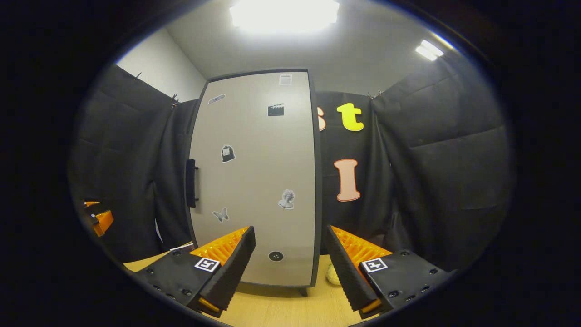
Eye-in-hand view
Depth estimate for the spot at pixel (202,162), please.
Around 0.360 meters.

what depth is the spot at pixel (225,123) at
About 0.371 meters.

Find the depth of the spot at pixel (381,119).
I'd say 0.864 meters.

